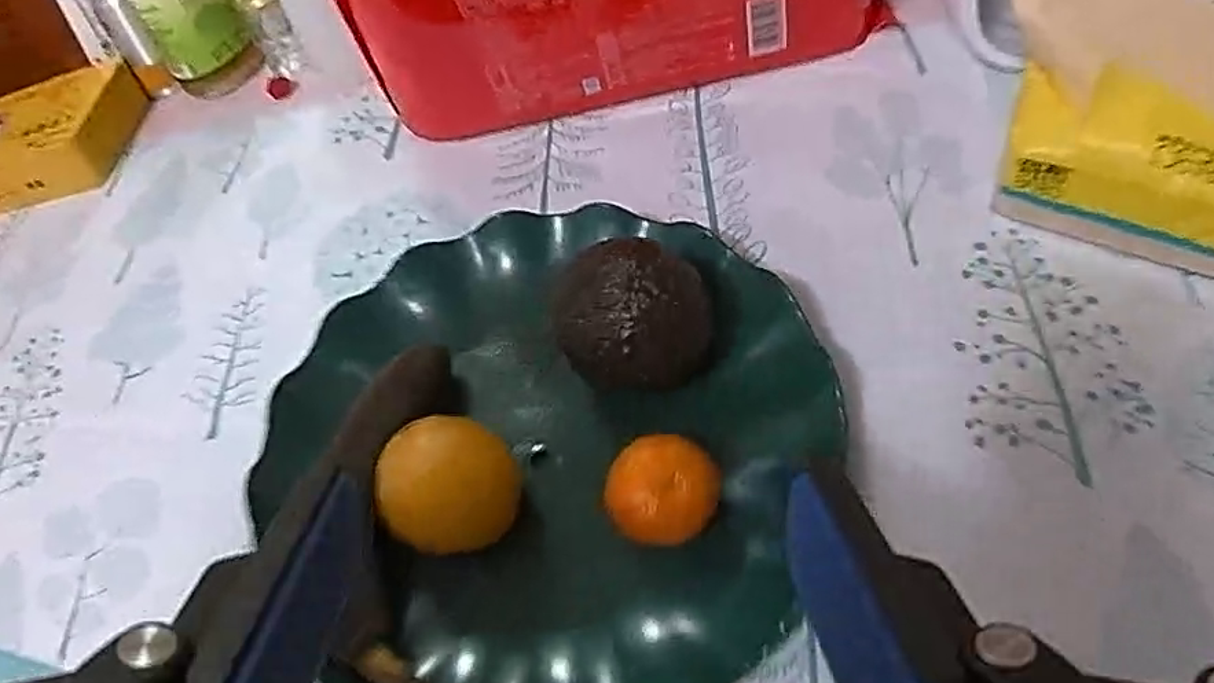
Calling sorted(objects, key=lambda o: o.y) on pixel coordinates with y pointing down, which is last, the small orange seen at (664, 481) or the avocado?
The small orange.
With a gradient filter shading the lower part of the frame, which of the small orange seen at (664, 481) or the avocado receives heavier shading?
The small orange.
